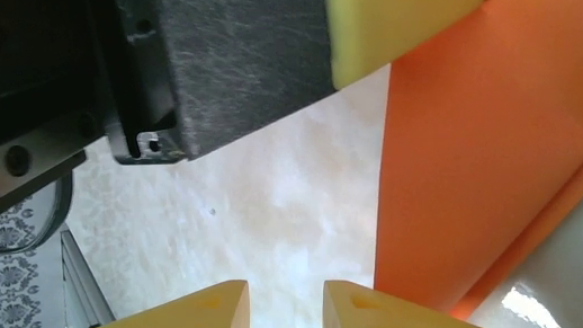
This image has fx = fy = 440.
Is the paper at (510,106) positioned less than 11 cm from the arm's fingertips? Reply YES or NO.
YES
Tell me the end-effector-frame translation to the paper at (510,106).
right by 4.7 cm; up by 3.7 cm; forward by 1.8 cm
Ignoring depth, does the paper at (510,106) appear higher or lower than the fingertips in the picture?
higher
